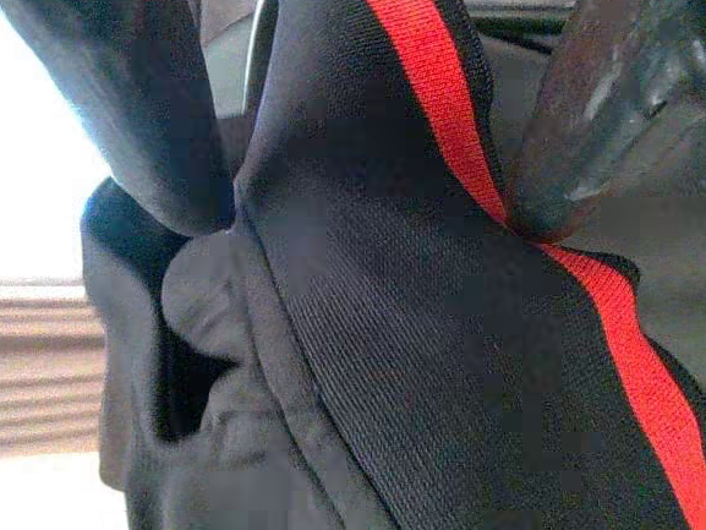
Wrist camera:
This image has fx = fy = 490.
the spot at pixel 271,230 distance to camera (centimetres) = 9
the spot at pixel 618,404 distance from the spot at pixel 387,267 (centimetres) = 5
the spot at pixel 580,206 range from camera (centimetres) = 8
camera-to-spot at pixel 669,410 distance (centimetres) = 8
